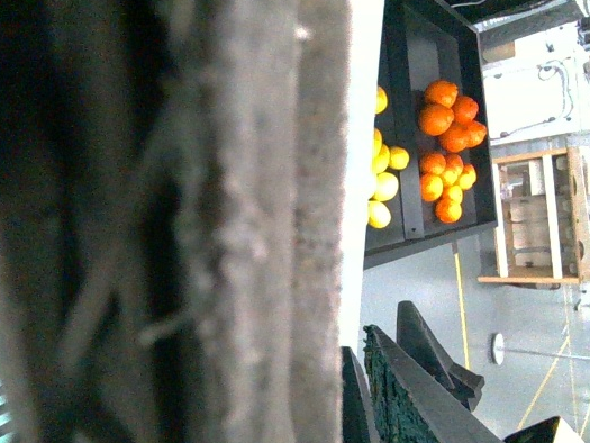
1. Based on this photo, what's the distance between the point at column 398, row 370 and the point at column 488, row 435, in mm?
~18 mm.
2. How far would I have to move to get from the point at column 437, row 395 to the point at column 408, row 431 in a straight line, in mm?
~8 mm.
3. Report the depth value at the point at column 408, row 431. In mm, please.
~77 mm.
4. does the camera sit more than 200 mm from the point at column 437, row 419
No.
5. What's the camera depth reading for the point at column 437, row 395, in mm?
~77 mm.
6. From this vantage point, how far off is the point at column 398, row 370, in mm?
~83 mm.
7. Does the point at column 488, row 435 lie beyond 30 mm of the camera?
Yes.
